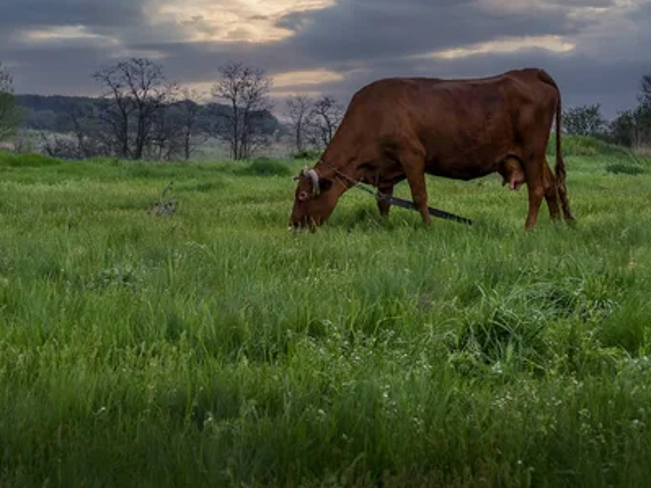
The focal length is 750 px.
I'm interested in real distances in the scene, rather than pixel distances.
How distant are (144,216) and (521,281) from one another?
22.6 feet

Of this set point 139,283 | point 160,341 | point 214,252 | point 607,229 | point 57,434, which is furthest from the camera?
point 607,229

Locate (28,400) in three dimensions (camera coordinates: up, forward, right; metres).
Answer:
(-0.65, 3.06, -1.23)

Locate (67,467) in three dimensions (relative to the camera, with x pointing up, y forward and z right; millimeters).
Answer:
(-750, 2487, -865)

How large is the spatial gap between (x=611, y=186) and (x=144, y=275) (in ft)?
44.7

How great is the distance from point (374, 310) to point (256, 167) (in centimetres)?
1990

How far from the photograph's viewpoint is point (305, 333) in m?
4.43

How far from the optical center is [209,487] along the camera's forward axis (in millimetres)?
2352

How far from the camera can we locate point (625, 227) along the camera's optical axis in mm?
8944

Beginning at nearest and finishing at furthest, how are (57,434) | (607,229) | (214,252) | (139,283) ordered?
(57,434), (139,283), (214,252), (607,229)

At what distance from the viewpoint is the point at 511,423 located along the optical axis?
2916 millimetres

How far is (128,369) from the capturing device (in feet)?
11.6

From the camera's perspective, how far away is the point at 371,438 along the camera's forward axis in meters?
2.86

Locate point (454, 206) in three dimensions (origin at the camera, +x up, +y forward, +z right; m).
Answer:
(0.64, 12.80, 2.20)

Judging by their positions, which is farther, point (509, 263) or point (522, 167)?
point (522, 167)

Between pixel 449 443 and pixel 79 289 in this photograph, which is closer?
pixel 449 443

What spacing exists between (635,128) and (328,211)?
222 feet

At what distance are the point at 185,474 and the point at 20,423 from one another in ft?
2.64

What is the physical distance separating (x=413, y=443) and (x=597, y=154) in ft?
139

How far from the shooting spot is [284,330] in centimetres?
461

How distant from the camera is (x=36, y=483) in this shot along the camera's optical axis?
2.42 meters

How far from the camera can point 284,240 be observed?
27.0 ft

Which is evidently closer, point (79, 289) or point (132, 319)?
point (132, 319)
